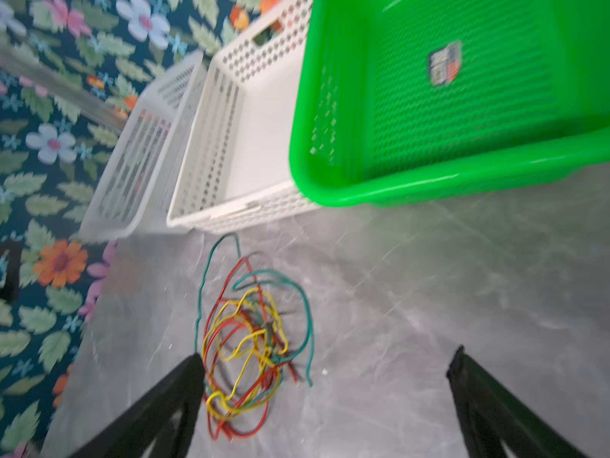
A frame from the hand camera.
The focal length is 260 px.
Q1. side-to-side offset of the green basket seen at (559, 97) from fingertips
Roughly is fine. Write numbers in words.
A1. Twenty-one centimetres to the right.

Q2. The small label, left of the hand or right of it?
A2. Right.

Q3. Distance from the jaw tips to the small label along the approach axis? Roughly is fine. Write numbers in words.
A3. Thirty-one centimetres.

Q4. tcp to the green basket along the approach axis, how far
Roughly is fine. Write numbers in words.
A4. Nineteen centimetres.

